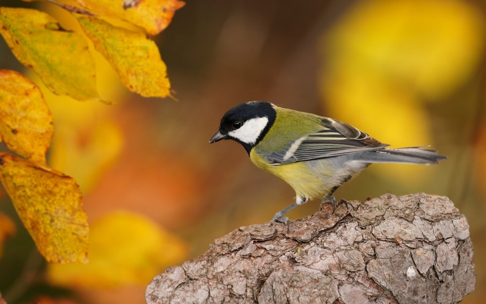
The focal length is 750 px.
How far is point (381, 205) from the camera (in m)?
0.391
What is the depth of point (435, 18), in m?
0.518
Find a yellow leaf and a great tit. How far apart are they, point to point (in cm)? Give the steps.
Yellow leaf: at (121, 254), depth ≈ 44.4 cm
Great tit: at (308, 150), depth ≈ 44.6 cm
Difference across the image ≈ 12.7 cm
Depth difference = 44.6 - 44.4 = 0.2 cm
Total distance = √(difference across the image² + depth difference²) = √(12.7² + 0.2²) = 12.7 cm
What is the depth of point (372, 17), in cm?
53.0
